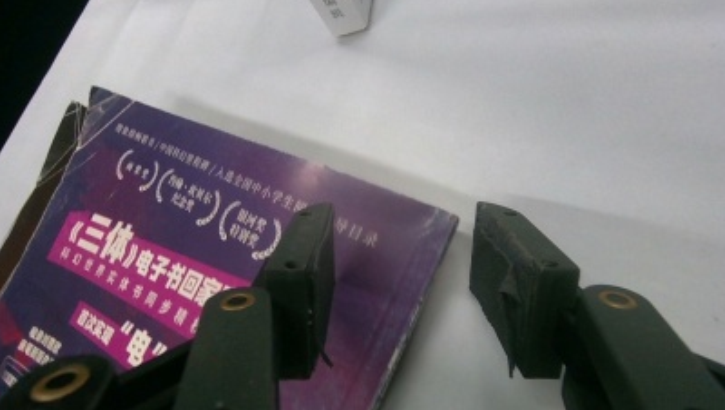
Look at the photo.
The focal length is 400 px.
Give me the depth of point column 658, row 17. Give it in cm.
It's roughly 10.8 cm from the lens.

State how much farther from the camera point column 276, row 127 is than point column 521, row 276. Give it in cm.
I'd say 10.0 cm.

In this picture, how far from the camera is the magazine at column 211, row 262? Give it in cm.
That's 13.5 cm.

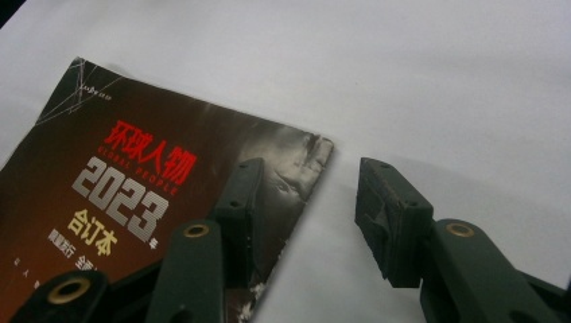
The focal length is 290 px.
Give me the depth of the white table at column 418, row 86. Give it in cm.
It's roughly 12.7 cm from the lens.

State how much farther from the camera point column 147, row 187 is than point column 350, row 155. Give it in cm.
I'd say 3.0 cm.

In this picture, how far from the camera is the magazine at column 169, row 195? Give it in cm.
That's 14.5 cm.

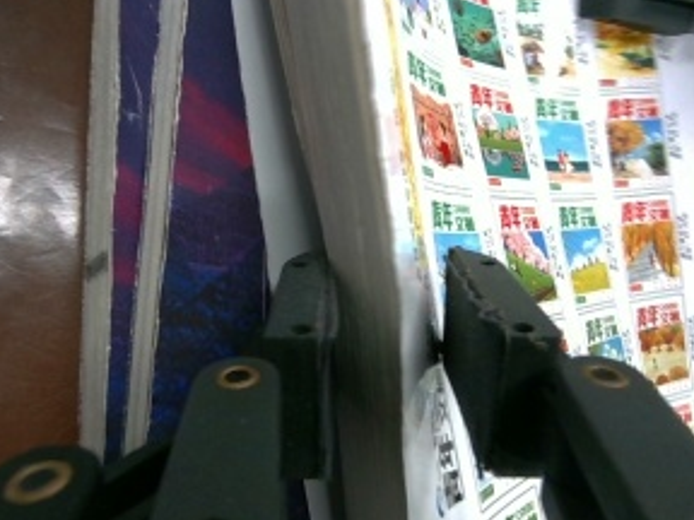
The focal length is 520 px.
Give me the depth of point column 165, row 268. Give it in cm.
It's roughly 9.4 cm from the lens.

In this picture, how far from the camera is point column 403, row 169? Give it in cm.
That's 9.3 cm.

